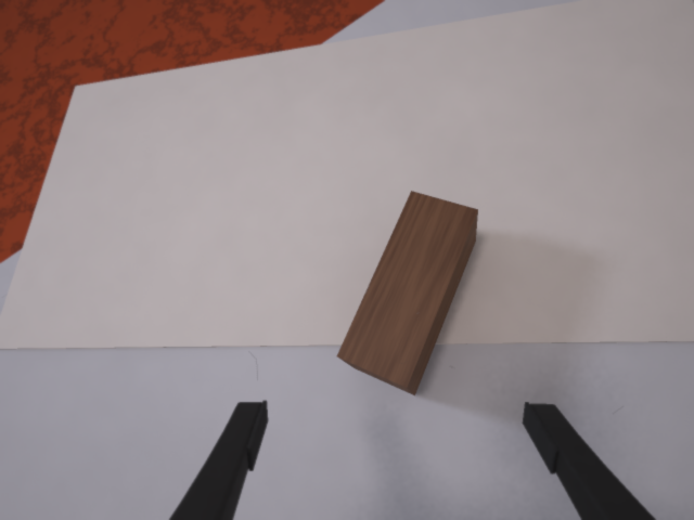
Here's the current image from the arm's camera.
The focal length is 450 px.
Operator: Estimate depth: the spot at pixel (589, 376).
Robot: 21.2 cm
Operator: Give me the depth of the block at (411, 291).
Robot: 20.6 cm
Operator: I want to know how far the spot at pixel (427, 483) is from the camera.
Robot: 21.2 cm
Operator: Which is farther out, the spot at pixel (146, 414) or the spot at pixel (125, 207)?
Robot: the spot at pixel (125, 207)
